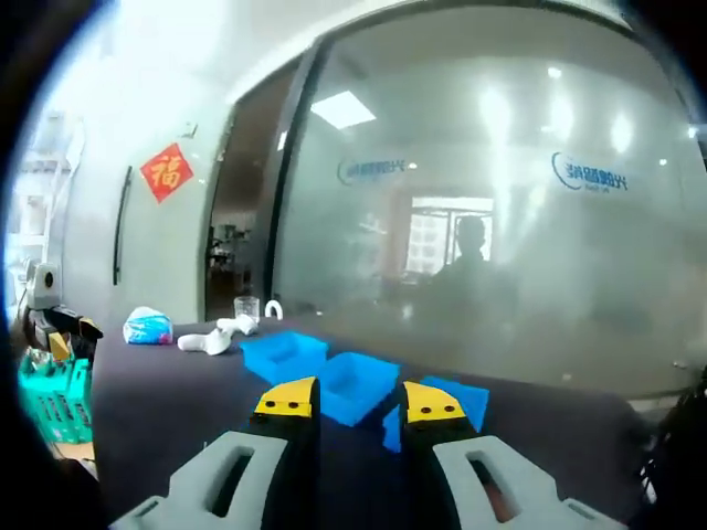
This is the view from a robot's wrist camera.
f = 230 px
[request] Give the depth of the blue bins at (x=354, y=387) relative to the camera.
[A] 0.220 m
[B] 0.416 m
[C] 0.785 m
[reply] [B]
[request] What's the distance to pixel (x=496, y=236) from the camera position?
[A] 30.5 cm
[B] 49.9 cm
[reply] [B]
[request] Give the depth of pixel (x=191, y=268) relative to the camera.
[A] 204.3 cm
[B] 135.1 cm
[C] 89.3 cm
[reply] [B]
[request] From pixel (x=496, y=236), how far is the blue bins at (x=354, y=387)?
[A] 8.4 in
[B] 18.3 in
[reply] [B]
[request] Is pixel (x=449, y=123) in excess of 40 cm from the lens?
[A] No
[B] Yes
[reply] [B]
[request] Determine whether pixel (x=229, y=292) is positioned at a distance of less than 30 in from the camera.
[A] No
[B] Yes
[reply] [A]
